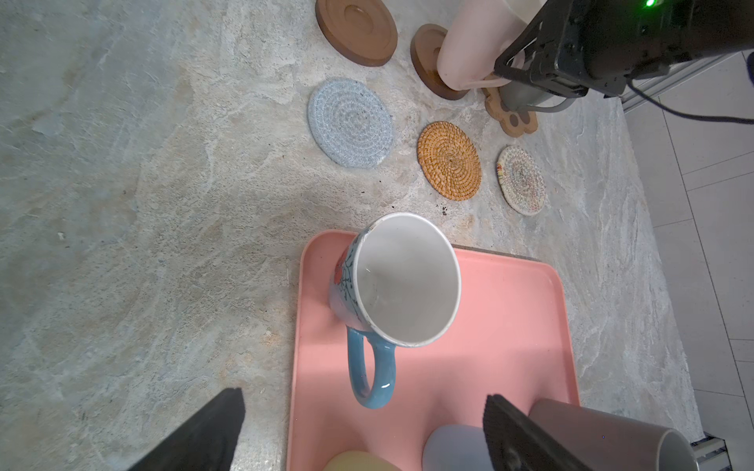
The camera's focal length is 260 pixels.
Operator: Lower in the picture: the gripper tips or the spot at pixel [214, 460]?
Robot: the spot at pixel [214, 460]
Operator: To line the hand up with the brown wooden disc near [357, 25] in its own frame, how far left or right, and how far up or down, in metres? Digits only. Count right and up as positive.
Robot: -0.003, +0.176
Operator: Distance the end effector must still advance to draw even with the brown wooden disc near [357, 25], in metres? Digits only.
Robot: 0.360
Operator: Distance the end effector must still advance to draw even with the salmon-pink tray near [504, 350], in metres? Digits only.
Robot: 0.181
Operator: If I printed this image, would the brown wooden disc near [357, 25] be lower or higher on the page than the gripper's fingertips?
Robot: higher
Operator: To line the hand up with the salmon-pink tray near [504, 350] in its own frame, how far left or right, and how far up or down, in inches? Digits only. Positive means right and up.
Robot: +7.1, -6.6
